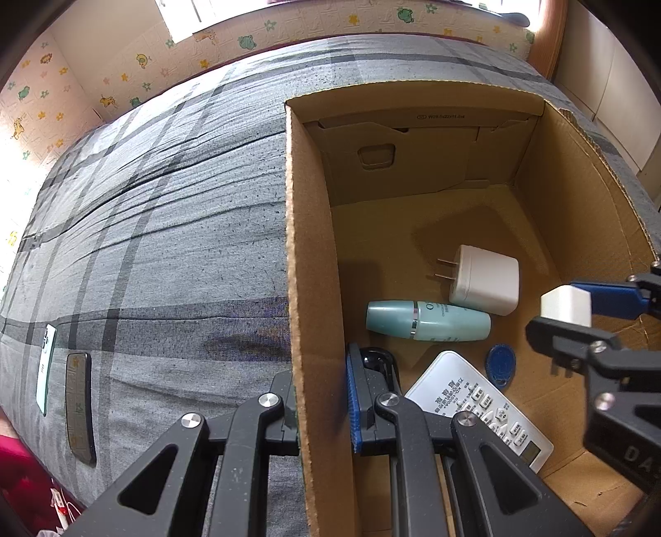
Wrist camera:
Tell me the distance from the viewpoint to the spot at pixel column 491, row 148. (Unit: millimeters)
Looks like 166 mm.
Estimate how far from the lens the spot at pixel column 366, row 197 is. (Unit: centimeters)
22 cm.
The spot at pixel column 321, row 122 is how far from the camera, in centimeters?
15 cm.
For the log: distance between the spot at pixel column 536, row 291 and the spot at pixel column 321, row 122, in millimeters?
Looks like 218 mm.
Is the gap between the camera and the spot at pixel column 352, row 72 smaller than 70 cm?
Yes.
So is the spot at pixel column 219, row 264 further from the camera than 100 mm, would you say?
Yes.
